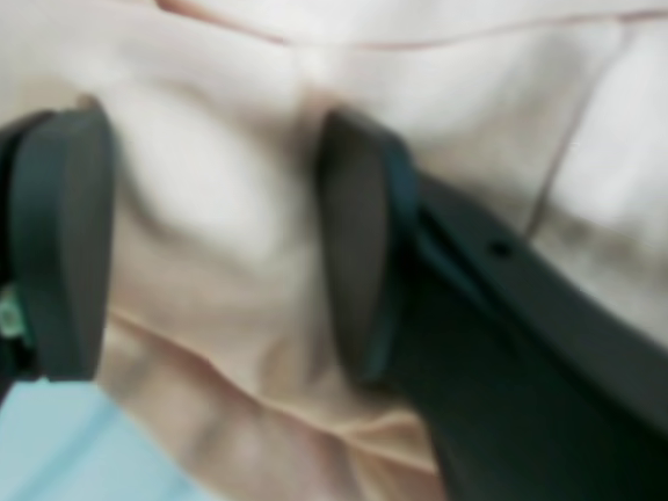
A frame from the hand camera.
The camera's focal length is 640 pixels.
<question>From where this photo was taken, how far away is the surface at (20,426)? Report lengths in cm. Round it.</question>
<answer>It's about 16 cm away.</answer>
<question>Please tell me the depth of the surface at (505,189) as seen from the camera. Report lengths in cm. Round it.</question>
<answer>The surface at (505,189) sits about 11 cm away.</answer>
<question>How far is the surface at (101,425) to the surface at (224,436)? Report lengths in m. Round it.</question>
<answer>Estimated: 0.04 m.</answer>
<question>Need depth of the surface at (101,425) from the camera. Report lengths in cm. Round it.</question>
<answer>Roughly 15 cm from the viewpoint.</answer>
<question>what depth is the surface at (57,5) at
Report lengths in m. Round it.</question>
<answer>About 0.11 m from the camera.</answer>
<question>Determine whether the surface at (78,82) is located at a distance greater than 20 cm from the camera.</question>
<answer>nope</answer>
